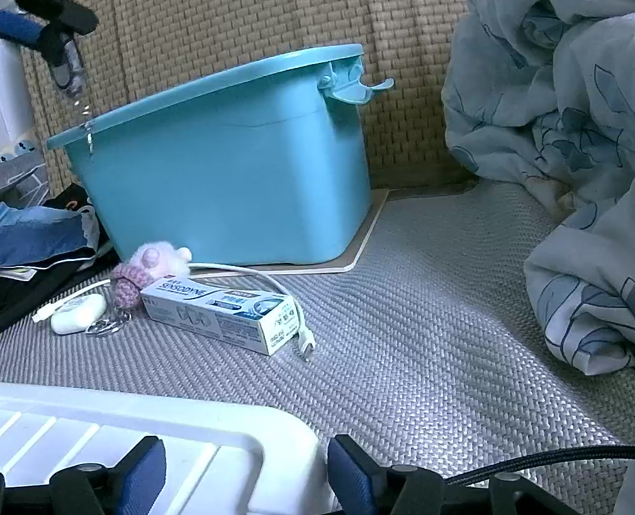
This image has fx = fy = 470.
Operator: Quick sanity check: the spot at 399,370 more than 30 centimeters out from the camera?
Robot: no
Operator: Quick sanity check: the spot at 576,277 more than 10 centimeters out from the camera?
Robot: yes
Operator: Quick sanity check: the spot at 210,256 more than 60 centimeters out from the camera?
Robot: no
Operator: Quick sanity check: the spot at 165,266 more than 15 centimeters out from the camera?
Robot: yes
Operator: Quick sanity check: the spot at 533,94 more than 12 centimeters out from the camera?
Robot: yes
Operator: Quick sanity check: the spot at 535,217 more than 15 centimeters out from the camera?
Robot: yes
